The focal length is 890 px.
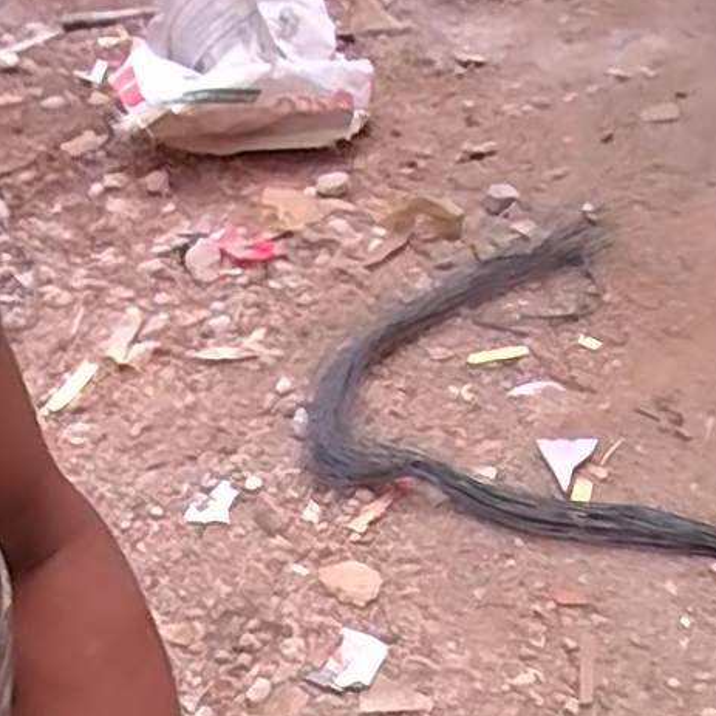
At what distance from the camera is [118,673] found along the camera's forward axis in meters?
0.35

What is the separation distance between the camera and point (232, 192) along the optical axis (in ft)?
3.67

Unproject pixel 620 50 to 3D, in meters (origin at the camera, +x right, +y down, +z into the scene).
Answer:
(0.415, -0.487, 1.370)

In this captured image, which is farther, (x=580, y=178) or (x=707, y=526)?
(x=580, y=178)

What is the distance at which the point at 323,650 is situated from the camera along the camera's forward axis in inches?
23.57

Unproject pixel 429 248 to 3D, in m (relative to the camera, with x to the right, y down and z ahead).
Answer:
(0.078, -0.121, 0.973)

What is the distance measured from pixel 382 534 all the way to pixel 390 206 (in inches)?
19.08

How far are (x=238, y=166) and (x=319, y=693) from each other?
0.76 meters

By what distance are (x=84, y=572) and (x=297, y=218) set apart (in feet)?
2.42

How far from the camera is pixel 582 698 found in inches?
22.21

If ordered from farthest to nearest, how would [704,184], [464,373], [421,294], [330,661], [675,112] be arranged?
[675,112] → [704,184] → [421,294] → [464,373] → [330,661]

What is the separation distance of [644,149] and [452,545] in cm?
69.1

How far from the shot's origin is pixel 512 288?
2.974ft

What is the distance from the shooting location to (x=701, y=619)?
0.60 meters

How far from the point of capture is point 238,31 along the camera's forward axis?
1270 millimetres

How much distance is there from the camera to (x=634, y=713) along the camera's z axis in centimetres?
55.7

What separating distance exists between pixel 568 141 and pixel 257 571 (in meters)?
0.75

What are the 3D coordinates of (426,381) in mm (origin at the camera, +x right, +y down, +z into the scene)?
(62, 21, 811)

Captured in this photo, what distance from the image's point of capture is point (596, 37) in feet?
4.82

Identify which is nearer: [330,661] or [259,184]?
[330,661]

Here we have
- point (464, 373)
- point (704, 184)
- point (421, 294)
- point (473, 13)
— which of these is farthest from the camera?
point (473, 13)

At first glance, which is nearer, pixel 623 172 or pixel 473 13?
pixel 623 172

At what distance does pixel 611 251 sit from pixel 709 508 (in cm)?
34.8
